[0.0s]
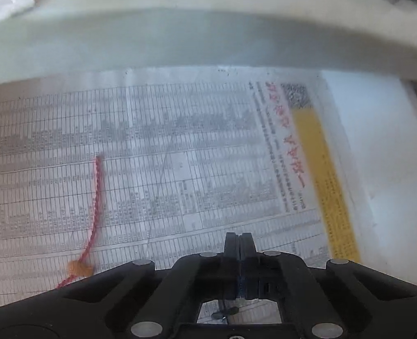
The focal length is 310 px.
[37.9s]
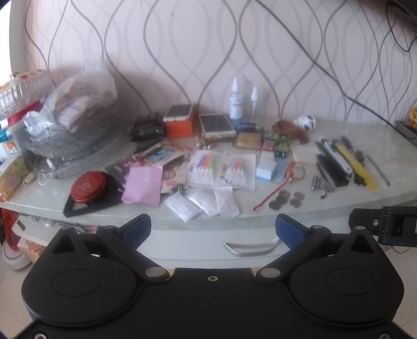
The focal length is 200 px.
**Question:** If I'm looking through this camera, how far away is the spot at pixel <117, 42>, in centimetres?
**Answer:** ~45.3 cm

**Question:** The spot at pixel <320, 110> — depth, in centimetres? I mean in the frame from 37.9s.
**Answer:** ~58.4 cm

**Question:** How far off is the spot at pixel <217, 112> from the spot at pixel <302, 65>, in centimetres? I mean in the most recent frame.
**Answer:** ~31.8 cm

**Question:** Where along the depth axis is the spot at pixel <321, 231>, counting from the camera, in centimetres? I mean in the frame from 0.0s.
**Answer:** ~23.1 cm

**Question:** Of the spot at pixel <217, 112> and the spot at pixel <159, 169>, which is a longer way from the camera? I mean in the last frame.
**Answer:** the spot at pixel <217, 112>

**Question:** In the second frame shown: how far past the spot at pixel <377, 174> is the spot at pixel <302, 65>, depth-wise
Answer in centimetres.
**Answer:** ~16.9 cm

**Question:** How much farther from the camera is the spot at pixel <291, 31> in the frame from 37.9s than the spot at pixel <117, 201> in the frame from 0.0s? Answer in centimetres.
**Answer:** 25.1 cm

